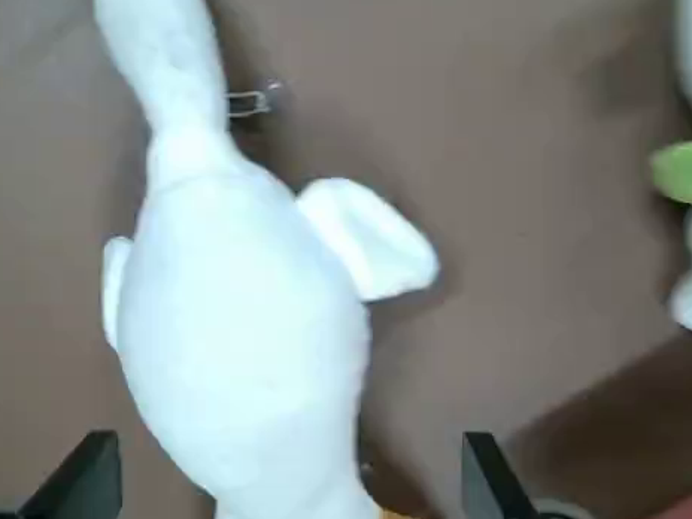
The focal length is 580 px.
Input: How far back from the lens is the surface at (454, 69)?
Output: 28.6 centimeters
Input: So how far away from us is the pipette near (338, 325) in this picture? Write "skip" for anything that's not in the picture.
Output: skip
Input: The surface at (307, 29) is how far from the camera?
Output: 28.0 centimeters
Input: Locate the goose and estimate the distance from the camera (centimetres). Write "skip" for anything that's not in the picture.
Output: (237, 354), 21.6 centimeters
